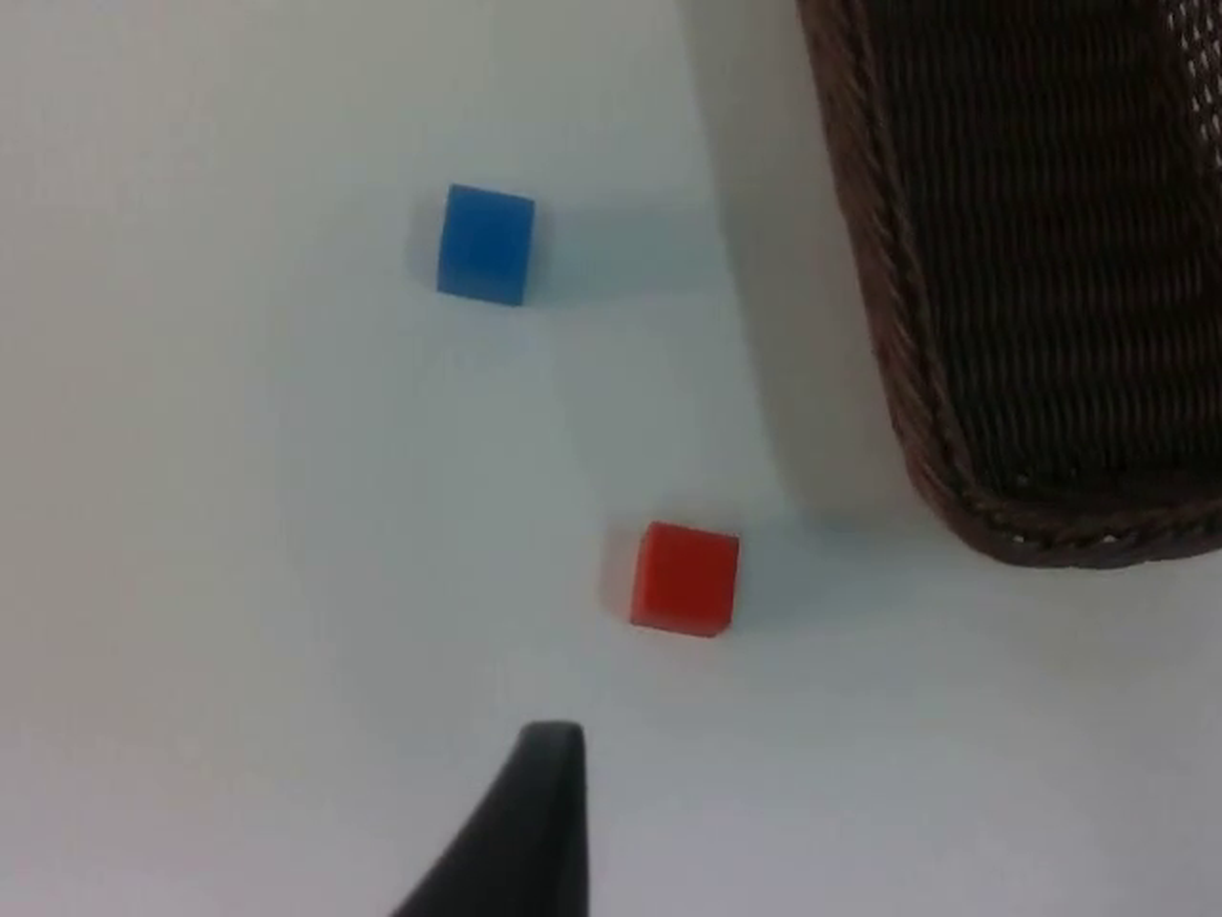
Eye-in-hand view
Which way the wicker weave moves to reach the small red cube at <684, 564>, left or right in the image: left.
In this shot, the vertical image direction of the wicker weave with respect to the small red cube at <684, 564> is up.
If the wicker weave were picked up and set down at the large blue block at <489, 228>, it would have traveled across the image to the left.
